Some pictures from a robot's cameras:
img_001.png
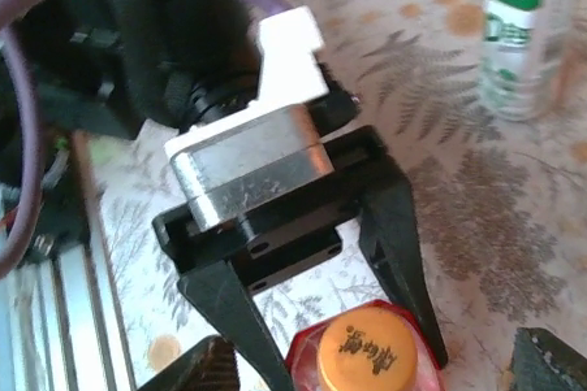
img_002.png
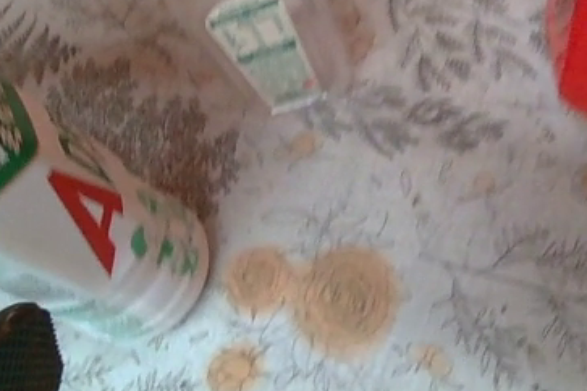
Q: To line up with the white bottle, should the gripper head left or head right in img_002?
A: left
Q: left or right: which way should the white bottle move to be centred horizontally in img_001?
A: left
